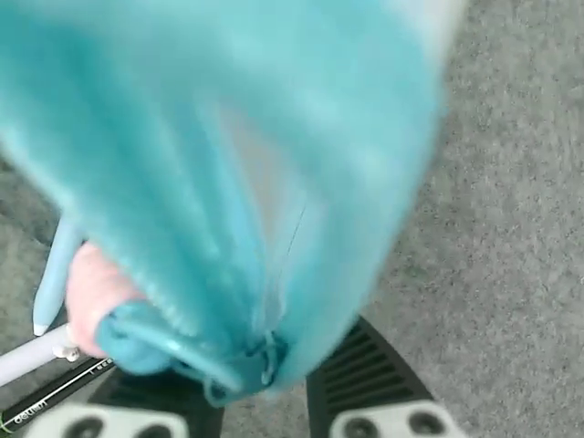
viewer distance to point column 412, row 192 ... 9.3 inches.
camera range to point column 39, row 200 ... 7.2 inches.
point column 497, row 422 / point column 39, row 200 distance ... 11.8 inches.
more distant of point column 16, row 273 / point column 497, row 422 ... Point column 497, row 422.
